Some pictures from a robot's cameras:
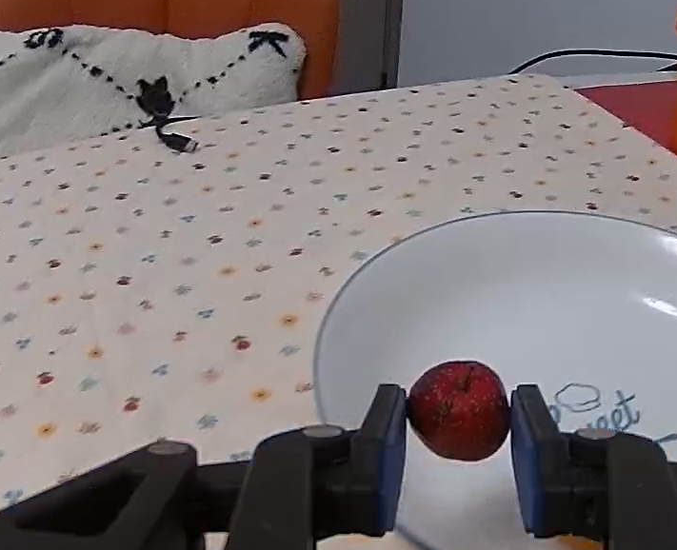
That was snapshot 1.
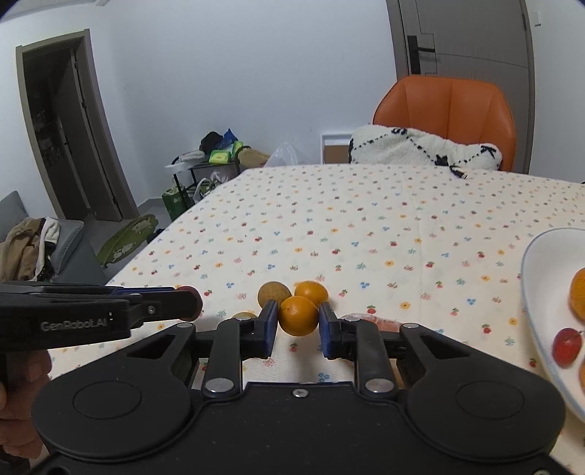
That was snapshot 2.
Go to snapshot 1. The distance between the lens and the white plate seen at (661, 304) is 0.295m.
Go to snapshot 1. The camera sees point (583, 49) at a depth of 1.207m.
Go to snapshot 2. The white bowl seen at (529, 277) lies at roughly 0.140m from the camera.
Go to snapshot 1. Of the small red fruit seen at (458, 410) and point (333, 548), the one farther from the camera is point (333, 548).
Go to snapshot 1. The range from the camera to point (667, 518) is 0.075m.
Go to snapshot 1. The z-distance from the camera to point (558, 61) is 1.277m.
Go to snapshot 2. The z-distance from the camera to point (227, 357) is 0.070m.
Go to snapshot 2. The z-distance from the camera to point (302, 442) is 0.041m.
